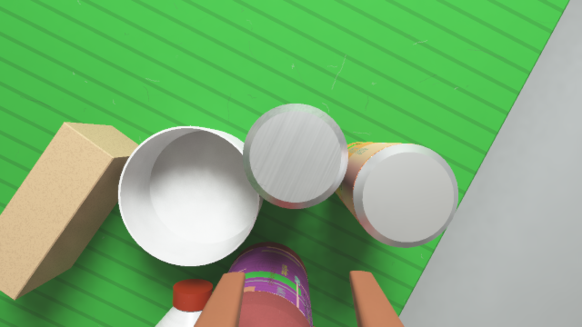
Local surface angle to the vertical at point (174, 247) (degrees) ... 1
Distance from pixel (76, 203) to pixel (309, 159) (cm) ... 17.2
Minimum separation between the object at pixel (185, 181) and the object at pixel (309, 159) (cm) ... 0.5
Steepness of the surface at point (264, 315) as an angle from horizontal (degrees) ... 58
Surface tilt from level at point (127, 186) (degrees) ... 90
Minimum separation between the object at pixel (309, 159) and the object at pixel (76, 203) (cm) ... 9.6
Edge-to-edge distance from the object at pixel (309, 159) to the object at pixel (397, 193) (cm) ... 0.6
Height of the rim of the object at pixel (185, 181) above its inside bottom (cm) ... 5.2
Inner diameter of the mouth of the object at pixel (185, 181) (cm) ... 9.7
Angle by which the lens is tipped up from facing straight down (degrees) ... 4
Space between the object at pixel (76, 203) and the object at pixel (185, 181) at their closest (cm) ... 0.5
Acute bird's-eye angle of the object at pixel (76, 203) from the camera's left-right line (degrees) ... 54
